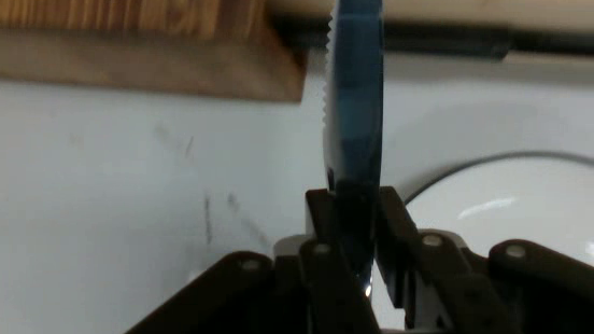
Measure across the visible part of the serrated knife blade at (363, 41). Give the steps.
Actual size ≈ 1.4 cm
Endpoints: (329, 40), (384, 42)
Apparent size = sqrt((384 - 329)^2 + (42 - 40)^2) = 55 px
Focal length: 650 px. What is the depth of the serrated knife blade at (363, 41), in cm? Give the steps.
Depth = focal length * actual size / apparent size = 650 * 1.4 / 55 = 16.5 cm
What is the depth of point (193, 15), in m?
0.268
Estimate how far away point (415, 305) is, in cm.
14.1
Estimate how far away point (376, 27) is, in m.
0.158
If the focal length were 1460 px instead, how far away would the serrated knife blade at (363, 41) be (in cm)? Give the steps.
Depth = focal length * actual size / apparent size = 1460 * 1.4 / 55 = 37.2 cm
